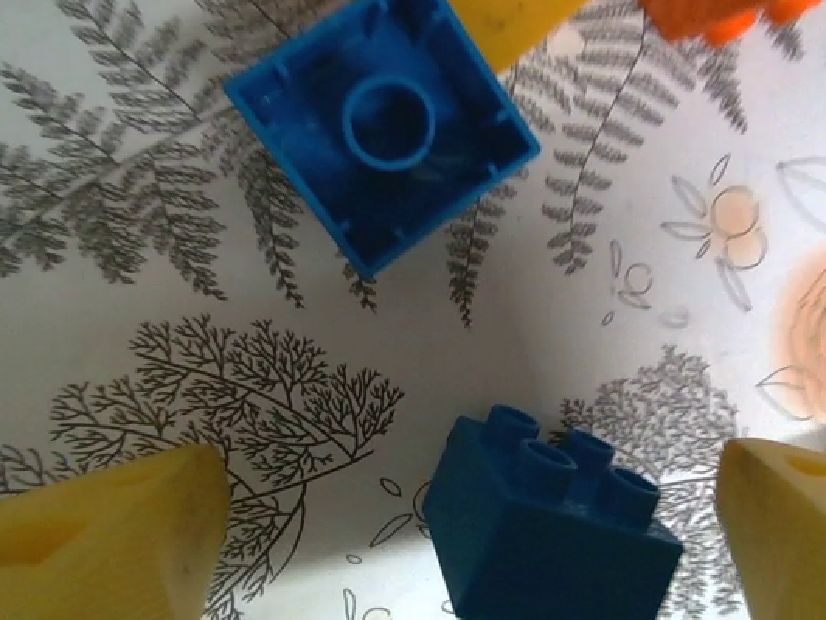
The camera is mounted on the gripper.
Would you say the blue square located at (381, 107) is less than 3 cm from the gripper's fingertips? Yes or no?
no
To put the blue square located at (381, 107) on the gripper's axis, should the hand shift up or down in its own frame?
up
